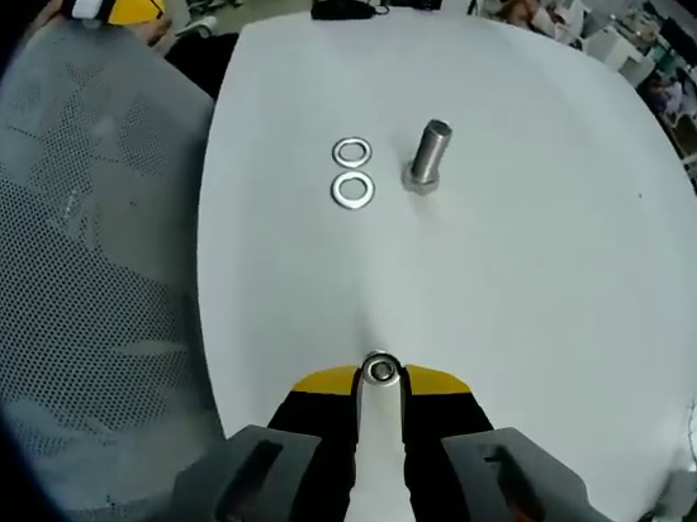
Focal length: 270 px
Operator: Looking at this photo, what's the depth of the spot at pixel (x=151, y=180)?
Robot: approximately 19 centimetres
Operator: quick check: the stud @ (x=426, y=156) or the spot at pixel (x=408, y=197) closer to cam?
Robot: the stud @ (x=426, y=156)
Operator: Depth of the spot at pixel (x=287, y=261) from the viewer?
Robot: approximately 20 centimetres
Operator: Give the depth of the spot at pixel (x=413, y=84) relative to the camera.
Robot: approximately 26 centimetres
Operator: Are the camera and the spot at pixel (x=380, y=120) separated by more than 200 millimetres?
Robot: yes
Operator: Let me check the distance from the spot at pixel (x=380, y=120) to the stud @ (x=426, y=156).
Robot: approximately 9 centimetres
